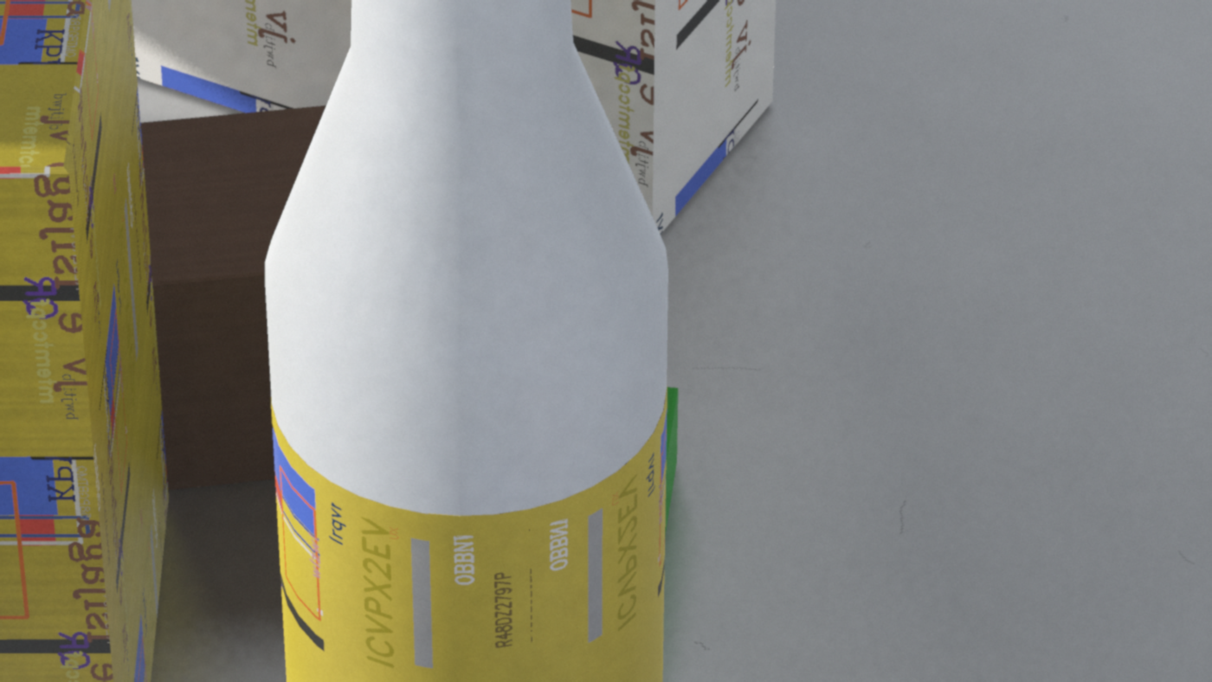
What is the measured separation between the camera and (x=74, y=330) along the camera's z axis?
27.74 inches

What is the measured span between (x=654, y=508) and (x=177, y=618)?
15.4cm

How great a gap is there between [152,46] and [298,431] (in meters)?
0.278

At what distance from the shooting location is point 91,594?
29.08 inches

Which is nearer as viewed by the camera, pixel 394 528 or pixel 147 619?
pixel 394 528

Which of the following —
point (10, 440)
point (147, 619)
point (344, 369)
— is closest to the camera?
point (344, 369)

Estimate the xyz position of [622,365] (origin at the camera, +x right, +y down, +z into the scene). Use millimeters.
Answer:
(2, 4, 676)

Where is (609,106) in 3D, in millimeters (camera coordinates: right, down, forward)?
(1, -46, 900)

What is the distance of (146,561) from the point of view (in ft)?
2.662

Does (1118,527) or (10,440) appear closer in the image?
(10,440)

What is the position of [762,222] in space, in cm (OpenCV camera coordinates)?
(3.1, -2.4, 92.3)

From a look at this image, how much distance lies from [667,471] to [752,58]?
0.412 ft

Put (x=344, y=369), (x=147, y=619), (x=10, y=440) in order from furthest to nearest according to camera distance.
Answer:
(x=147, y=619) > (x=10, y=440) > (x=344, y=369)

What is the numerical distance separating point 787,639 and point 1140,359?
106 millimetres

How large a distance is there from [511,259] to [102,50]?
107mm

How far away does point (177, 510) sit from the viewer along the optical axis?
85.5cm

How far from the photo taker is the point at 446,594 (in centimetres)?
69.0

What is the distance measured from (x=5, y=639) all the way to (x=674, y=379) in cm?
18.3

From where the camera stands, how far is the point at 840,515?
2.804 ft

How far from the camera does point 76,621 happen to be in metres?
0.742

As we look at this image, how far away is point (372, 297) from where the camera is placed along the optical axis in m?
0.664

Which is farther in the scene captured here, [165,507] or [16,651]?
[165,507]

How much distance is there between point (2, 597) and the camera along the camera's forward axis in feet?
2.425
